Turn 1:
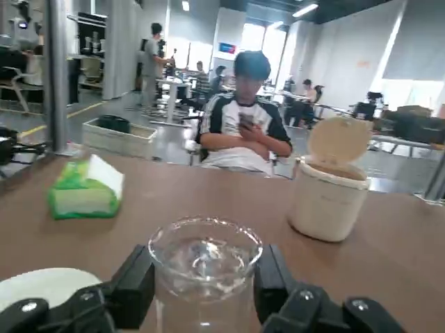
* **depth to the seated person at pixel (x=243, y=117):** 1.32 metres
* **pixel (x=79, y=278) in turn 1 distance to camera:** 0.28 metres
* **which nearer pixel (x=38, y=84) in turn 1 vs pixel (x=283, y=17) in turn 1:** pixel (x=38, y=84) in turn 1
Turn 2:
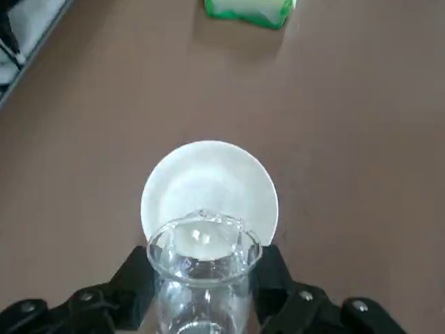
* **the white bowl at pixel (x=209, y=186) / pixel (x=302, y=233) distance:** 0.11 metres
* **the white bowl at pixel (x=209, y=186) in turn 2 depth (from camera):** 0.25 metres
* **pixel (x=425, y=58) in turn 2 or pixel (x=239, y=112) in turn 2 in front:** pixel (x=239, y=112) in turn 2
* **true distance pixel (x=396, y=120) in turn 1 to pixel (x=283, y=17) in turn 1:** 4.58 metres
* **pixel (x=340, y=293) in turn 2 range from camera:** 0.27 metres
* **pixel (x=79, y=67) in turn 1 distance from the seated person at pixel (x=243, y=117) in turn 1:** 5.25 metres
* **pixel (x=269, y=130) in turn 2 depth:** 0.31 metres
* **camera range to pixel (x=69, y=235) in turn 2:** 0.26 metres
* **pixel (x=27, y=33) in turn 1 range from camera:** 4.34 metres
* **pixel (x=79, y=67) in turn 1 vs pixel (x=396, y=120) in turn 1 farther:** pixel (x=79, y=67) in turn 1
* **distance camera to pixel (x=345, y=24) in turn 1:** 5.84 metres
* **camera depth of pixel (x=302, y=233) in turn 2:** 0.28 metres
